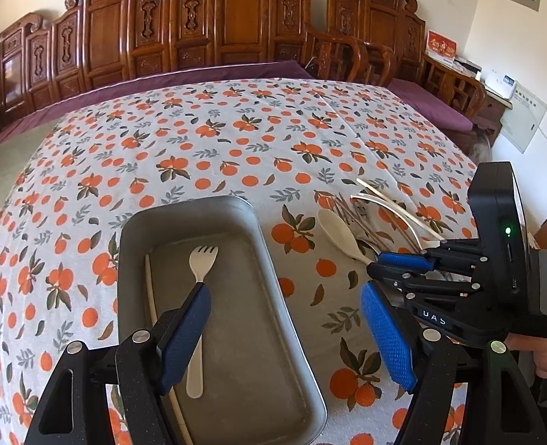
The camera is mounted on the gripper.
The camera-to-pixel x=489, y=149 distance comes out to 125.1 centimeters.
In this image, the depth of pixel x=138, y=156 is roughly 35.2 centimeters.
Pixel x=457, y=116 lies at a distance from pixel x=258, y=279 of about 128.0 centimeters.
